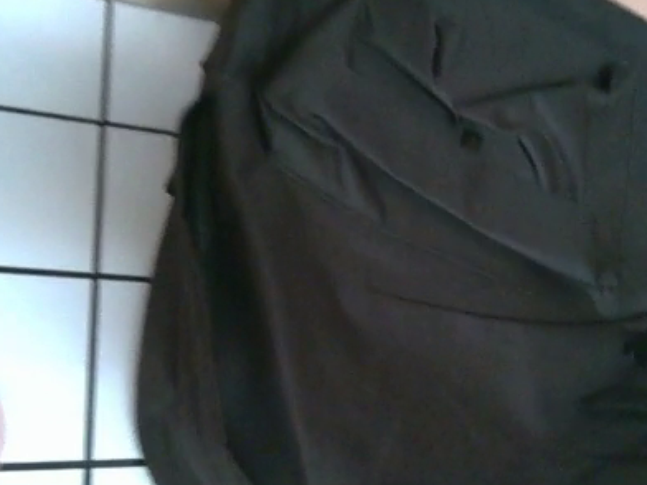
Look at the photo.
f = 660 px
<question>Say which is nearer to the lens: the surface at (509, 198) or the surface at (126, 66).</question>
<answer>The surface at (509, 198)</answer>
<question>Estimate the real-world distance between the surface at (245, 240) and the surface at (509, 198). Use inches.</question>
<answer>6.4 in</answer>
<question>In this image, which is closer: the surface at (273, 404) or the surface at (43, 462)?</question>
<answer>The surface at (273, 404)</answer>
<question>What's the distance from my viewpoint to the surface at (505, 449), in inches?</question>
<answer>11.4 in</answer>
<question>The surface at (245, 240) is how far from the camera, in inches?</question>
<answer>10.2 in</answer>
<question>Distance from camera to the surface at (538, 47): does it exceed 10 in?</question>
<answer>Yes</answer>
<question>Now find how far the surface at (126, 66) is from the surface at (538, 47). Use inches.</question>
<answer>10.0 in</answer>
